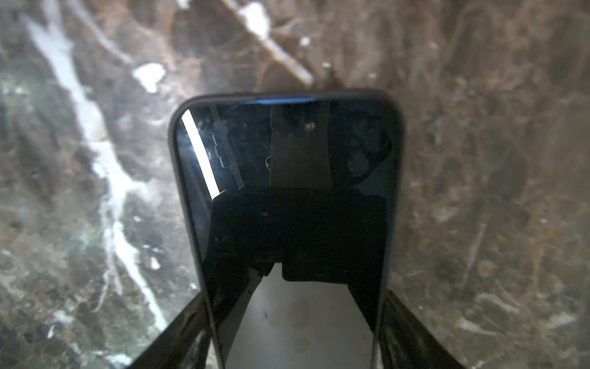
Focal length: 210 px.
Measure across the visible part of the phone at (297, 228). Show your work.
Real size ≈ 8.5 cm
Edge pixels: (188, 230), (393, 228)
Size in pixels = √((393 - 188)² + (230 - 228)²) = 205 px
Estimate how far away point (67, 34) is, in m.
0.07
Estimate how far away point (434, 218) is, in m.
0.08
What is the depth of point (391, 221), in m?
0.09
